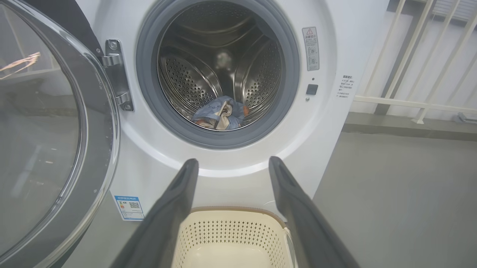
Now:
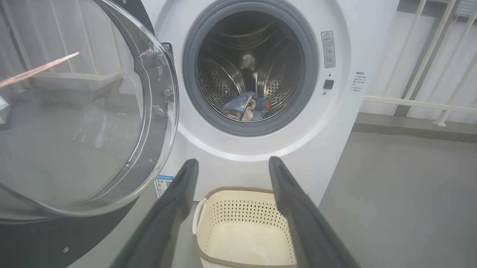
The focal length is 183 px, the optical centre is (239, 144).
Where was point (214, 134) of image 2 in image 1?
[183, 147]
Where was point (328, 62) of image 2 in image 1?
[311, 64]
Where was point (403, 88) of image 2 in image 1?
[383, 86]
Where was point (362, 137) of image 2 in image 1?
[345, 138]
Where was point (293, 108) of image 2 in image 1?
[273, 116]
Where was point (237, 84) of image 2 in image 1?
[213, 86]
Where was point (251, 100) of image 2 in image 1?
[226, 106]
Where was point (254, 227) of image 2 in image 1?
[234, 248]
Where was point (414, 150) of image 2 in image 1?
[395, 149]
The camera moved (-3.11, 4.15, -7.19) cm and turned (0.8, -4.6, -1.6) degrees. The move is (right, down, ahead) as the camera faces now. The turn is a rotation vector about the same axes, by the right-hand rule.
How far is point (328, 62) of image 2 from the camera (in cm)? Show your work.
Same point in image 1: (311, 64)
Lens distortion: small
Corrected for the turn = (311, 64) rotated by (-0.8, 4.6, 1.6) degrees = (330, 66)
Disparity in y = 66 − 62 = 4 px, too small to triangulate
Depth by eye ≈ 43.3 cm
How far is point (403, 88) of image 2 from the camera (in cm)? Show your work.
Same point in image 1: (383, 86)
Lens distortion: too large to triangulate
Depth by eye ≈ 141.1 cm
